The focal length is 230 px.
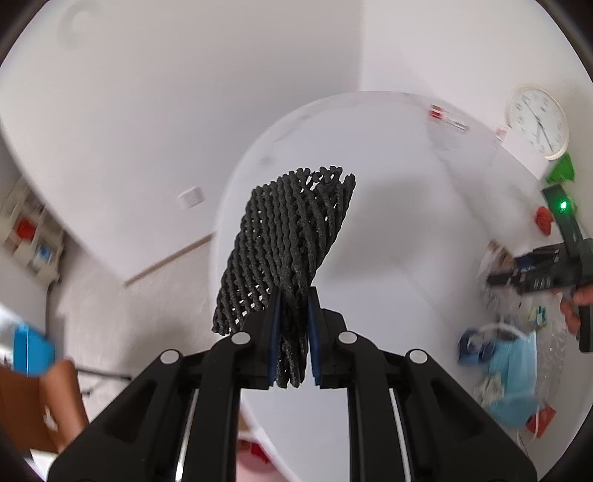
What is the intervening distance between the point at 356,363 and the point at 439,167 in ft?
1.56

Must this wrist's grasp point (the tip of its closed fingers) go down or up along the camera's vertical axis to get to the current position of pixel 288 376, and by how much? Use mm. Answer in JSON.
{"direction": "down", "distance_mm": 44}

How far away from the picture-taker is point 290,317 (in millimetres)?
124

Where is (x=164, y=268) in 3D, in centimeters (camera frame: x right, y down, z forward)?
(-77.3, 15.7, 119.7)

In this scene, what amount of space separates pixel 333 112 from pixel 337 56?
0.63 metres

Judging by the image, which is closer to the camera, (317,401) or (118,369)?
(317,401)

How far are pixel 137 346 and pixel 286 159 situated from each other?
1198mm

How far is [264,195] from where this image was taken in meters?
0.18

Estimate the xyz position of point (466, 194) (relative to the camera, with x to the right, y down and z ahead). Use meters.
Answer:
(0.334, -0.092, 0.344)

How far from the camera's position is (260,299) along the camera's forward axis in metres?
0.14

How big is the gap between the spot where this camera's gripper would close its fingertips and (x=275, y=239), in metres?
0.04

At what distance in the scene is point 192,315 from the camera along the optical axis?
1.02 m

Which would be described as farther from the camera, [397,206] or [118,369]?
[118,369]

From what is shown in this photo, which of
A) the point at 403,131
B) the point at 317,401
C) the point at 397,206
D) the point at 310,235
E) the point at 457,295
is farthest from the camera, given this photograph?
the point at 403,131

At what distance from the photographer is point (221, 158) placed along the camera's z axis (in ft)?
3.17

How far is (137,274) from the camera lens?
114.4 centimetres

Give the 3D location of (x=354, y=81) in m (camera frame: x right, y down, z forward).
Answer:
(0.327, -0.867, 0.981)

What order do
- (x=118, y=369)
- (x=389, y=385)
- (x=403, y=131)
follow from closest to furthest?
(x=389, y=385) < (x=403, y=131) < (x=118, y=369)

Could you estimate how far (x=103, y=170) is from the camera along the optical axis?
0.66m

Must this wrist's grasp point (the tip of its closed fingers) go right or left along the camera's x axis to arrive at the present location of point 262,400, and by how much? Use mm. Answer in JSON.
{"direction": "left", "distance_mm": 31}

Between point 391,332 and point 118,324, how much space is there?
1.42 meters

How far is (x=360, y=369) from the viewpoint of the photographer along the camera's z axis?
61 mm

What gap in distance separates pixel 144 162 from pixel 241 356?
0.99 meters

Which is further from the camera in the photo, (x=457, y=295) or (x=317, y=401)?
(x=457, y=295)

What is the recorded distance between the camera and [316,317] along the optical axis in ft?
0.30

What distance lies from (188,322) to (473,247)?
1.16 m

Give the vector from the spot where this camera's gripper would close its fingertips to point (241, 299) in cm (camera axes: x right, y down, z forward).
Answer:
(-3.3, 0.2, 1.1)
